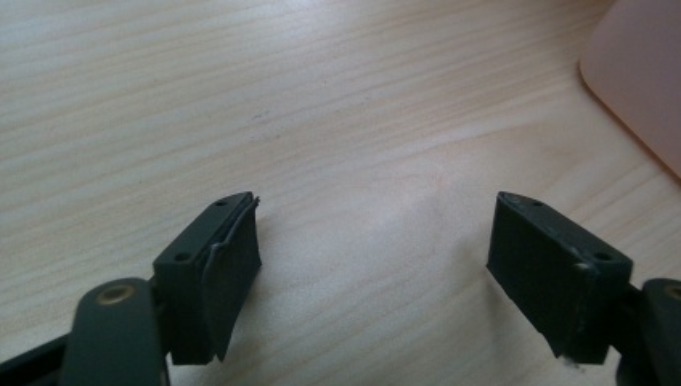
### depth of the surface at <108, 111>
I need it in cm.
12.3

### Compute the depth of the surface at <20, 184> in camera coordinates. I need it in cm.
11.0

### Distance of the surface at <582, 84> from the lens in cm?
14.3

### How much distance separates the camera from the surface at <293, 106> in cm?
12.9

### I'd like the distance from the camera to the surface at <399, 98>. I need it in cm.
13.4

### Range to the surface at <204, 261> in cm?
6.5

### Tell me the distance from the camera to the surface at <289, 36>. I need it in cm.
14.3

